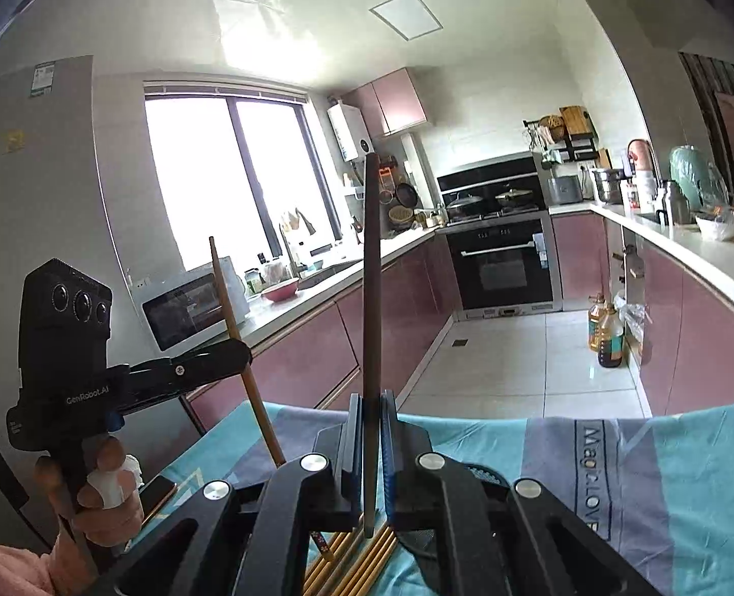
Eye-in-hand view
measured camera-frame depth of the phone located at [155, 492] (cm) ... 36
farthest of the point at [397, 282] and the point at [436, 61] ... point at [436, 61]
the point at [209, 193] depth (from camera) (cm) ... 151
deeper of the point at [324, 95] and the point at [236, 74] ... point at [324, 95]
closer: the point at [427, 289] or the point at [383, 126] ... point at [427, 289]
